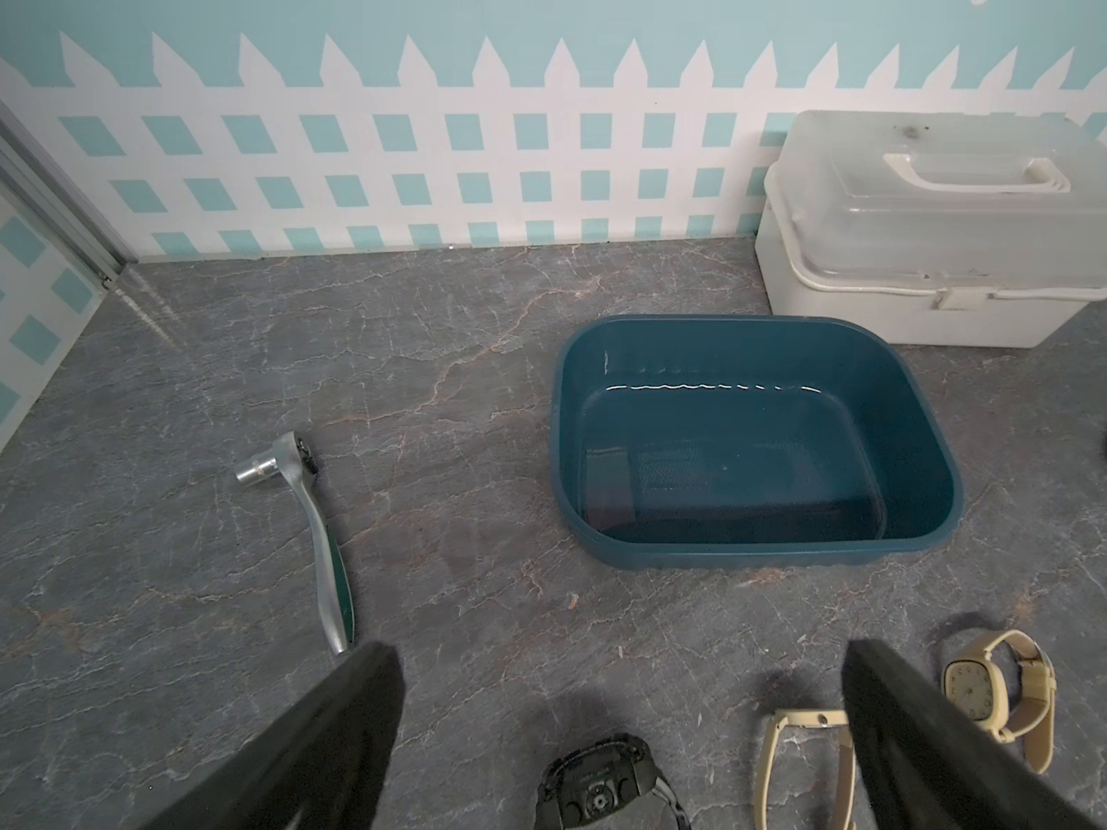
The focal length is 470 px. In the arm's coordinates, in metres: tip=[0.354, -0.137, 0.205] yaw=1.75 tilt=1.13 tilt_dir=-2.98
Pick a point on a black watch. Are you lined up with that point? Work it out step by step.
Black watch: at (606, 775)
Going straight down, the gripper lands at: (599, 742)
Offset right in the image ≈ 0.003 m
Offset up in the image ≈ -0.013 m
Image right, in the arm's axes = (cos(yaw), sin(yaw)) = (cos(1.75), sin(1.75)) = (-0.178, 0.984)
Image up, in the arm's axes = (-sin(yaw), cos(yaw)) = (-0.984, -0.178)
Move = offset right × image right + offset up × image up = 0.003 × (-0.178, 0.984) + (-0.013) × (-0.984, -0.178) = (0.012, 0.005) m
Goal = tip + move = (0.354, -0.137) + (0.012, 0.005) = (0.366, -0.132) m
Length of the move = √(0.012² + 0.005²) = 0.013 m
Lined up (within 0.02 m)? 0.013 < 0.02, so yes
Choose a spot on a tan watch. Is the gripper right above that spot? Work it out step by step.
Tan watch: at (974, 678)
Going straight down, the gripper lands at: (599, 742)
Offset right in the image ≈ 0.211 m
Offset up in the image ≈ 0.029 m
Image right, in the arm's axes = (cos(yaw), sin(yaw)) = (cos(1.75), sin(1.75)) = (-0.178, 0.984)
Image up, in the arm's axes = (-sin(yaw), cos(yaw)) = (-0.984, -0.178)
Move = offset right × image right + offset up × image up = 0.211 × (-0.178, 0.984) + 0.029 × (-0.984, -0.178) = (-0.066, 0.202) m
Goal = tip + move = (0.354, -0.137) + (-0.066, 0.202) = (0.288, 0.065) m
Length of the move = √((-0.066)² + 0.202²) = 0.213 m
Lined up (within 0.02 m)? 0.213 ≥ 0.02, so no
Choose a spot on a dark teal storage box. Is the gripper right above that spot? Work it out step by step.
Dark teal storage box: at (745, 440)
Going straight down, the gripper lands at: (599, 742)
Offset right in the image ≈ 0.109 m
Offset up in the image ≈ 0.181 m
Image right, in the arm's axes = (cos(yaw), sin(yaw)) = (cos(1.75), sin(1.75)) = (-0.178, 0.984)
Image up, in the arm's axes = (-sin(yaw), cos(yaw)) = (-0.984, -0.178)
Move = offset right × image right + offset up × image up = 0.109 × (-0.178, 0.984) + 0.181 × (-0.984, -0.178) = (-0.198, 0.075) m
Goal = tip + move = (0.354, -0.137) + (-0.198, 0.075) = (0.156, -0.062) m
Length of the move = √((-0.198)² + 0.075²) = 0.212 m
Lined up (within 0.02 m)? 0.212 ≥ 0.02, so no
